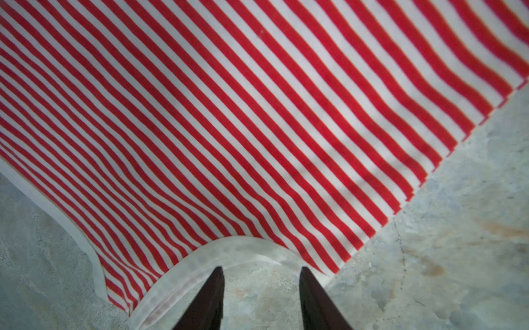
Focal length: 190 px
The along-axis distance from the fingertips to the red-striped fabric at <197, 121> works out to 6 centimeters.
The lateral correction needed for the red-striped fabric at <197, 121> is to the left.
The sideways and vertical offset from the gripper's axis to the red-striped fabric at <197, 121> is 4 centimeters left and 6 centimeters up.
